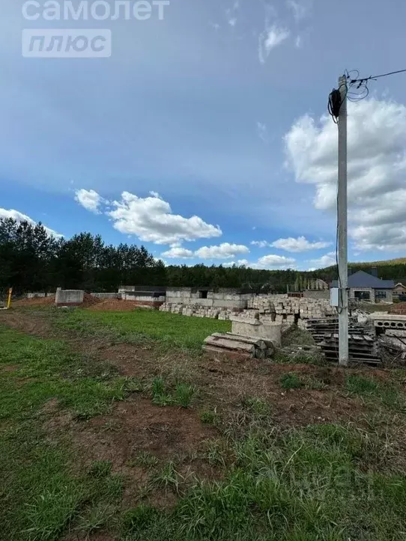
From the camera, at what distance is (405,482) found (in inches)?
93.9

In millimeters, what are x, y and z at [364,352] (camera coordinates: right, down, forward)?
(3495, 1789, 6161)

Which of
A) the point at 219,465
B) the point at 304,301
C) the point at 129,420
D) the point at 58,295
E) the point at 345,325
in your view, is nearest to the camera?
the point at 219,465

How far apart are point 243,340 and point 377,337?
359 cm

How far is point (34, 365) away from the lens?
543 cm

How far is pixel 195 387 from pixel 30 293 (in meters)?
28.5

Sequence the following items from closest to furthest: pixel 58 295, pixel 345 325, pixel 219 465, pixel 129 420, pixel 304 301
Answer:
pixel 219 465, pixel 129 420, pixel 345 325, pixel 304 301, pixel 58 295

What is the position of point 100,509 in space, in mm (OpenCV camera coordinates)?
(-757, 1759, 2117)

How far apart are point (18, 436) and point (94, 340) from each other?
17.5 feet

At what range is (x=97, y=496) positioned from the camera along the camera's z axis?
2.25 meters

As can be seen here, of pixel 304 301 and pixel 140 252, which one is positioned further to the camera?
pixel 140 252

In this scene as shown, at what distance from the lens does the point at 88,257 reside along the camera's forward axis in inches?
1827

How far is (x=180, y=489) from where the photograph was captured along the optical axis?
2.33 metres

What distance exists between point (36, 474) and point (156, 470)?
103cm

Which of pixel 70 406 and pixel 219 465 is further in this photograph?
pixel 70 406

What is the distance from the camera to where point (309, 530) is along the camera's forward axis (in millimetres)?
1949

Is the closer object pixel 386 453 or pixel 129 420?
pixel 386 453

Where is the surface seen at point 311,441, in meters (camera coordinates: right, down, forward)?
(1.13, 1.78, 2.98)

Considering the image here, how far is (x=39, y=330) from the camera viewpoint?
988 centimetres

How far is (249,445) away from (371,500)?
1.06m

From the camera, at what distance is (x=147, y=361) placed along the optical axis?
584 centimetres

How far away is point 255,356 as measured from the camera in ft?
20.5

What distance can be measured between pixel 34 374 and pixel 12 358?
1395 millimetres
